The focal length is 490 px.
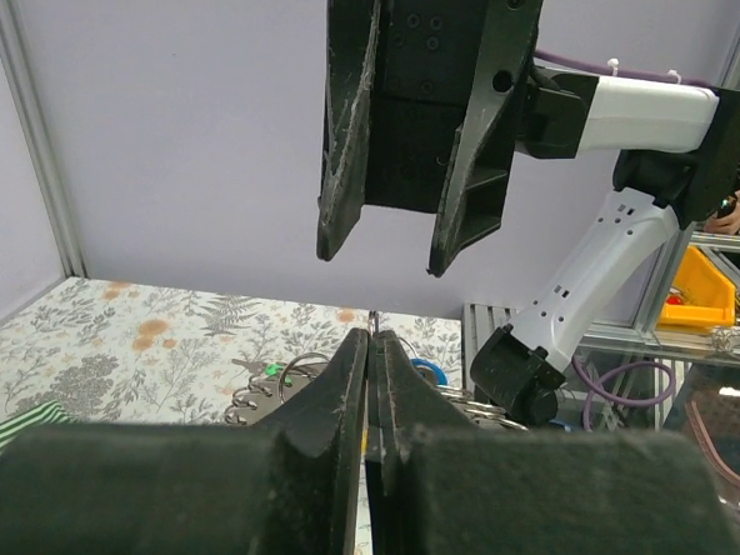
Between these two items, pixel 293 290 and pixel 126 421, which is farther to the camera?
pixel 293 290

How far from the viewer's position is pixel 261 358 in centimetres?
70.3

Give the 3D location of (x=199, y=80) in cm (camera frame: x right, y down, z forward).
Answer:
(-25.8, -29.8, 73.7)

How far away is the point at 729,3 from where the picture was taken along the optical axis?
1.965 ft

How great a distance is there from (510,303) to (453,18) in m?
0.700

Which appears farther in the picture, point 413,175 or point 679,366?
point 679,366

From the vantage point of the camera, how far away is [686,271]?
89.8cm

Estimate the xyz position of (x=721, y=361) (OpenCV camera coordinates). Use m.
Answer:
(0.558, 0.134, 0.751)

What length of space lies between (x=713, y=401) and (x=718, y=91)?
0.488 metres

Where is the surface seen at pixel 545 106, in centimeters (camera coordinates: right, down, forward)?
(10.8, -10.5, 29.6)

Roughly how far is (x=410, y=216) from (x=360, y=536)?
48.6 centimetres

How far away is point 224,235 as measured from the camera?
0.855 metres

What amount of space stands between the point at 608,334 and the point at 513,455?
0.853 m

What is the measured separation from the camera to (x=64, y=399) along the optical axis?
616 mm

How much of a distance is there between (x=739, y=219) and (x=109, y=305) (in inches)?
54.37

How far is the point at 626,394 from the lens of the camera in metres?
0.708

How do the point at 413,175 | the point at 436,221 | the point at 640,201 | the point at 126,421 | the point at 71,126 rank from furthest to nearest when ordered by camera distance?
the point at 71,126
the point at 126,421
the point at 640,201
the point at 413,175
the point at 436,221

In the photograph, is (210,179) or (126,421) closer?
(126,421)

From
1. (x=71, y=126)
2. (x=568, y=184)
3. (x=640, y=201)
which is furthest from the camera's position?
(x=71, y=126)

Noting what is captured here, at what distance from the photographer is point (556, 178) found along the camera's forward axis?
0.737 m

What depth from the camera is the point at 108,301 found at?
816mm

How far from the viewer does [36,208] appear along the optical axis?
83.5cm

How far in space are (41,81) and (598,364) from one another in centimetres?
100.0
